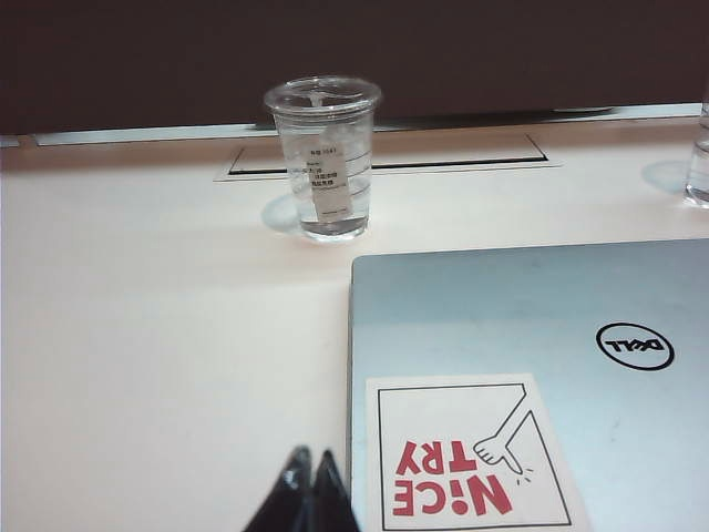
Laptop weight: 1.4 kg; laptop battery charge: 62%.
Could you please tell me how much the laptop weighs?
1.4 kg

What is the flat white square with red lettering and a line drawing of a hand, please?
A sticker or card

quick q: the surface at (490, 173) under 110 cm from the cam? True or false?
True

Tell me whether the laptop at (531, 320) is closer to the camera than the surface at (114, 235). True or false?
True

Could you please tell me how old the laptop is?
I'm sorry, but I can't tell the laptop's age from a photo.

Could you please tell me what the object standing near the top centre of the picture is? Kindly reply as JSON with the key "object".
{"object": "clear plastic cup"}

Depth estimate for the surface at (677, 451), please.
23.2 cm

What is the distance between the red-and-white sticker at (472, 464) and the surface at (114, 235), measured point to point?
39.9 cm

